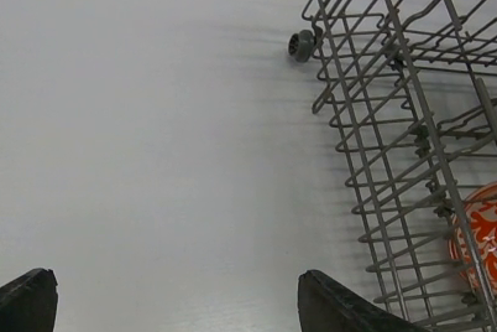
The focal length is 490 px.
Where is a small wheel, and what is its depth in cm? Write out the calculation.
Location: (302, 42)
Opposite edges: (294, 58), (308, 31)
Span in pixels = sqrt((308 - 294)^2 + (58 - 31)^2) = 30 px
Physical span: about 3.2 cm
Depth = focal length * physical span / span in pixels = 490 * 3.2 / 30 = 52.3 cm
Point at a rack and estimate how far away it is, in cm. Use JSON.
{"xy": [450, 98], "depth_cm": 60.5}
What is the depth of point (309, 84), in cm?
55.8
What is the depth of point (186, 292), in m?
0.42
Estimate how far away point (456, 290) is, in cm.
47.3
